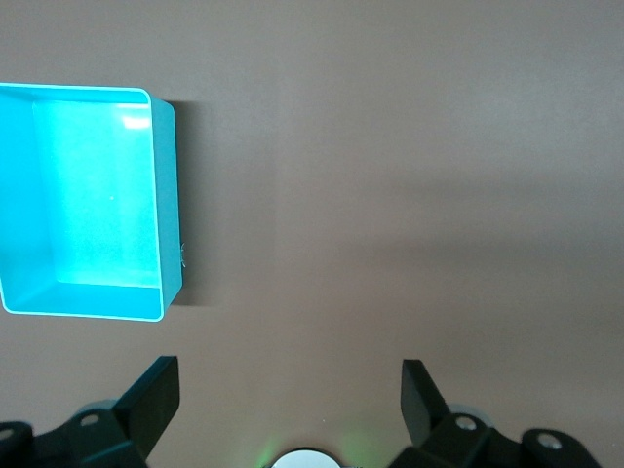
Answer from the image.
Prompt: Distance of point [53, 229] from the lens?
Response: 63.1 cm

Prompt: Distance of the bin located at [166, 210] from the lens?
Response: 55.9 cm

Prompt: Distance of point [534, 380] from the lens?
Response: 67.1 cm

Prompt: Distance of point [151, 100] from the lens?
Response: 48.5 cm

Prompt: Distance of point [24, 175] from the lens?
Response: 58.0 cm

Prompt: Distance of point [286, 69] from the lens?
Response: 55.8 cm

